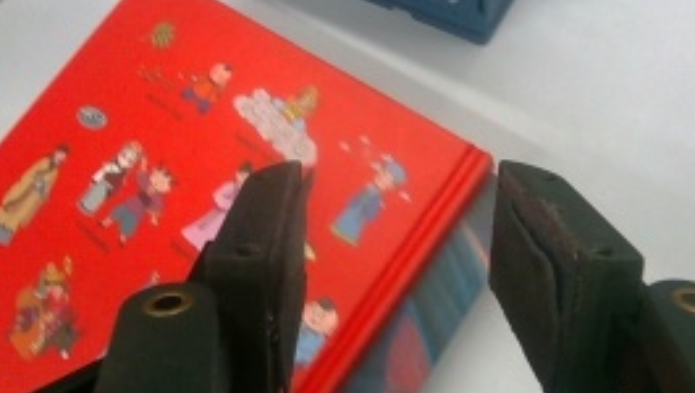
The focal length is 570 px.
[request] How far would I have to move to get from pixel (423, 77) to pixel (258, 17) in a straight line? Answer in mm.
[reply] 93 mm
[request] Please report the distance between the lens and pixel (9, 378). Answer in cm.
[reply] 20.3 cm
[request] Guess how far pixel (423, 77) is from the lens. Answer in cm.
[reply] 25.4 cm
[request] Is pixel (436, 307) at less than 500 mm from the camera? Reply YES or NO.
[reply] YES
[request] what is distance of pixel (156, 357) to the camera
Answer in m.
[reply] 0.061 m
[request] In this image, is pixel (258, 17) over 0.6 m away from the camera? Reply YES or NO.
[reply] NO
